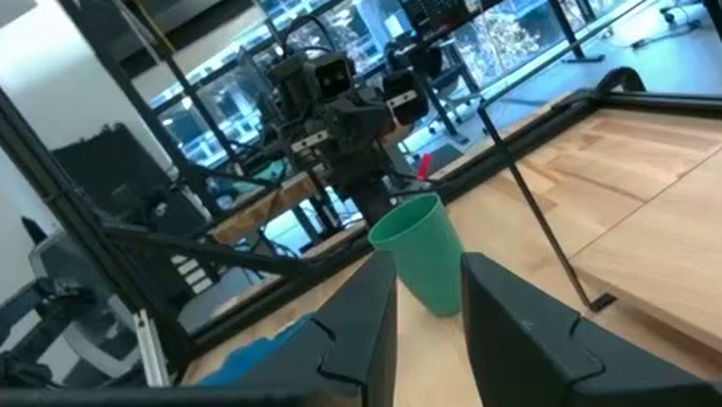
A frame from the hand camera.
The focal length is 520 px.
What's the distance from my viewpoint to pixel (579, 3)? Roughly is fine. 161in
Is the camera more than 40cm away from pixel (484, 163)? yes
